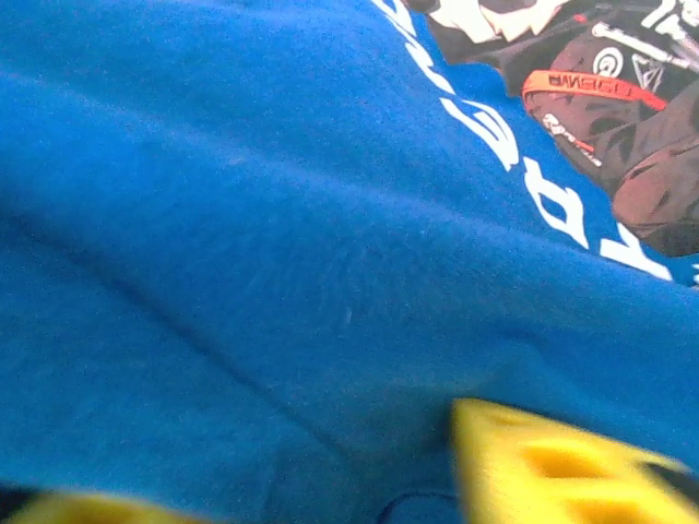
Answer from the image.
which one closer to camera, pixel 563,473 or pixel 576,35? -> Pixel 563,473.
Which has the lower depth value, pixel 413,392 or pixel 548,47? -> Pixel 413,392.
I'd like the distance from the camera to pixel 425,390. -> About 80 mm.
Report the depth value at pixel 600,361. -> About 90 mm.
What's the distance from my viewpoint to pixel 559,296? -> About 89 mm.
